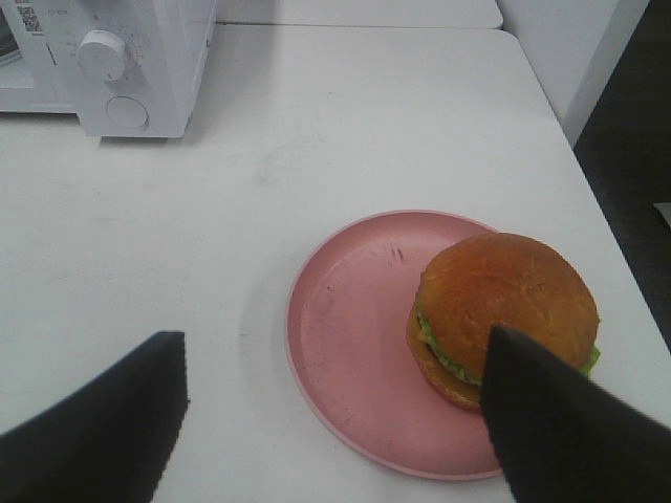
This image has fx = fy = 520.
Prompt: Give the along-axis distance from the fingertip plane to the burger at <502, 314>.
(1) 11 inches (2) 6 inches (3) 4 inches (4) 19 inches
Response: 2

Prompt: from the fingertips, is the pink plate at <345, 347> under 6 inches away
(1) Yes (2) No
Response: 2

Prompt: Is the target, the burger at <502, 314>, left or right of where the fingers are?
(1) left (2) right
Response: 2

